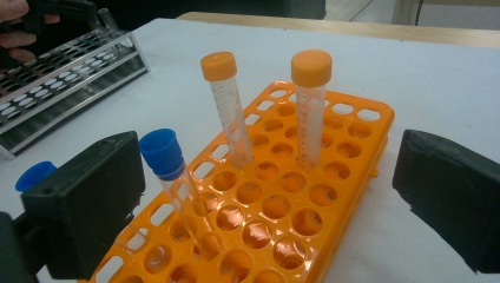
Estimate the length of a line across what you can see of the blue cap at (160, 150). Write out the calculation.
True size ≈ 2.3 cm
Opposite edges: (153, 131), (171, 179)
Size in the image = sqrt((171 - 153)^2 + (179 - 131)^2) = 51 px
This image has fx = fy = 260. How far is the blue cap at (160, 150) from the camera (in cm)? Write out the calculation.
Distance = focal length * true size / size in the image = 260 * 2.3 / 51 = 11.7 cm
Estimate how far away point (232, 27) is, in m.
0.54
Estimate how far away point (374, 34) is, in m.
0.45
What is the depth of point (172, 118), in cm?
34.6
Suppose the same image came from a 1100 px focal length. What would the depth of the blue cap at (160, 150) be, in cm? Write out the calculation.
Distance = focal length * true size / size in the image = 1100 * 2.3 / 51 = 49.6 cm
